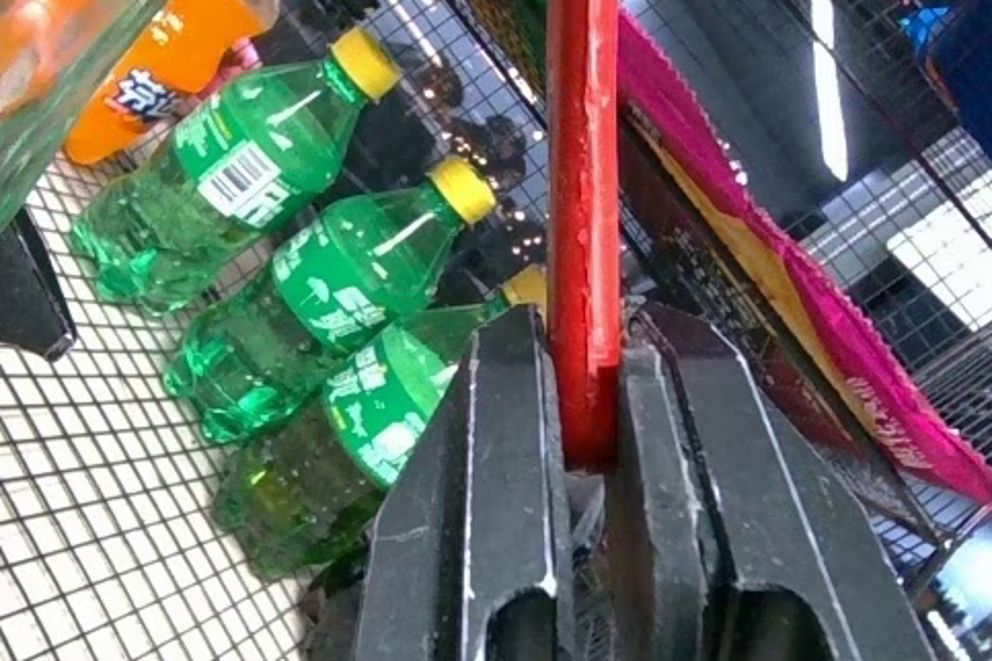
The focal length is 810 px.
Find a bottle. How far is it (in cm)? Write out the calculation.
Position in the image: (360, 269)
Edges: (196, 404), (475, 175)
Size in pixels = √((475 - 196)² + (404 - 175)²) = 361 px
True size ≈ 15.5 cm
Depth = focal length × true size / size in pixels = 810 × 15.5 / 361 = 34.8 cm
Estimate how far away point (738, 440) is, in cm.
7.1
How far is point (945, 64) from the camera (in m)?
0.334
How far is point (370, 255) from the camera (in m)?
0.328
